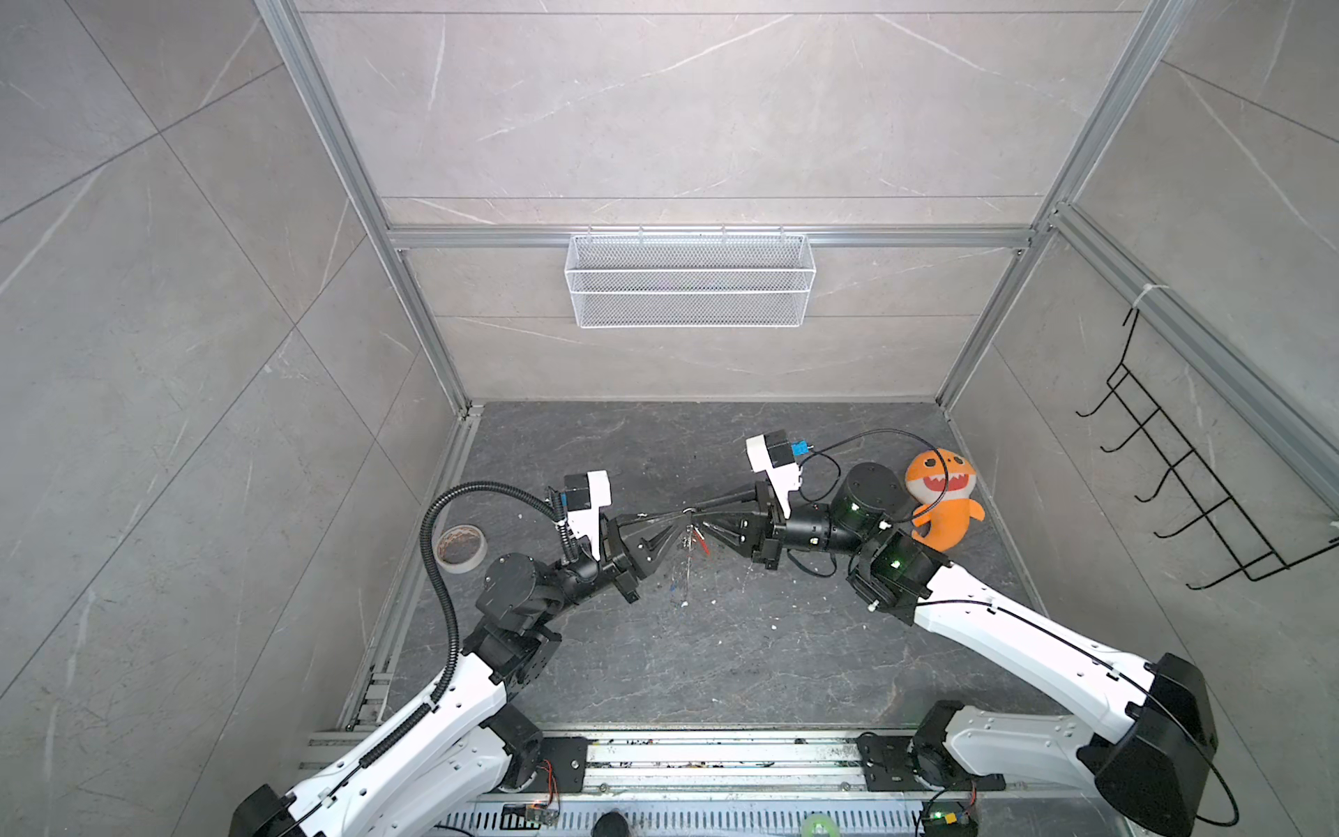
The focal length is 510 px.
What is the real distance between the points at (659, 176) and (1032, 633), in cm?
82.6
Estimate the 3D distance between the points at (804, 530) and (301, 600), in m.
0.737
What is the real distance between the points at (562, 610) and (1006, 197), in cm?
100.1
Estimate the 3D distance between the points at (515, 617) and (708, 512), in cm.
23.1
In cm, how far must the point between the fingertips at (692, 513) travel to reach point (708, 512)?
2.6
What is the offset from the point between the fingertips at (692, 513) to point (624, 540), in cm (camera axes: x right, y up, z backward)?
-7.5, -2.3, 4.5
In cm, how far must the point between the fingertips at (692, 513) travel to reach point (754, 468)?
9.9
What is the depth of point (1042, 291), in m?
0.968
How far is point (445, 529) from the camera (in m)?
0.999
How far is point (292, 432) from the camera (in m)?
0.730
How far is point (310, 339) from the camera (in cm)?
75.9
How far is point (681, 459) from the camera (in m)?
1.123
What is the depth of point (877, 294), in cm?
104.4
